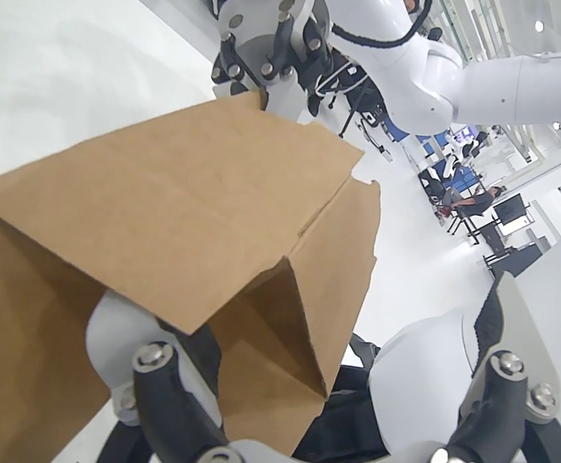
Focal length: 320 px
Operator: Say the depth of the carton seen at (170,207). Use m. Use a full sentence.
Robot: The carton seen at (170,207) lies at roughly 0.115 m from the camera.
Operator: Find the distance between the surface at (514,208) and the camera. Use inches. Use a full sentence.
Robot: The distance from the camera to the surface at (514,208) is 193.6 in.
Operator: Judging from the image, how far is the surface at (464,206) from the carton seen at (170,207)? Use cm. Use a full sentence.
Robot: Taking depth into account, the surface at (464,206) and the carton seen at (170,207) are 557.5 cm apart.
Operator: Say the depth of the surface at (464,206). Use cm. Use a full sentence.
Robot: From the lens, the surface at (464,206) is about 480.3 cm away.
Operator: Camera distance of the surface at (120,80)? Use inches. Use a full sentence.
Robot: Relative to the camera, the surface at (120,80) sits at a depth of 15.5 in.
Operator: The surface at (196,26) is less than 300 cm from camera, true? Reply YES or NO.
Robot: YES
